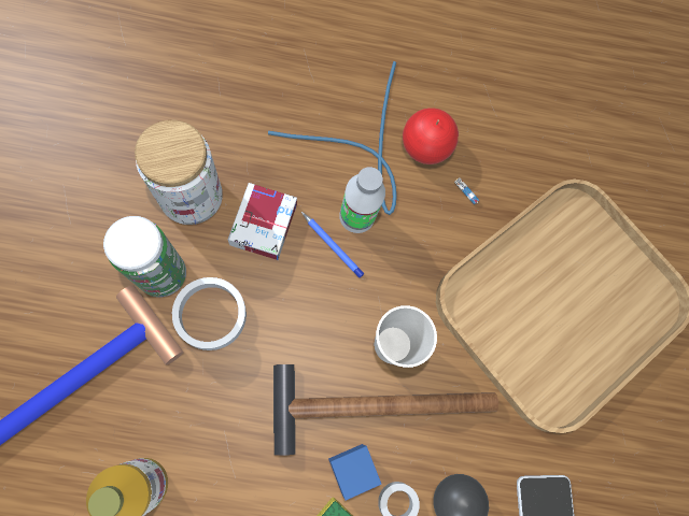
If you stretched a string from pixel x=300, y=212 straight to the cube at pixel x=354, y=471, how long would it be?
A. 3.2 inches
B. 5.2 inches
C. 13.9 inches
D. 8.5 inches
C
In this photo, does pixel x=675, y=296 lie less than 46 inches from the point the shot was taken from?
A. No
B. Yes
B
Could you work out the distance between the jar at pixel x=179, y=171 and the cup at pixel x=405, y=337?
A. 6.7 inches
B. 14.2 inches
B
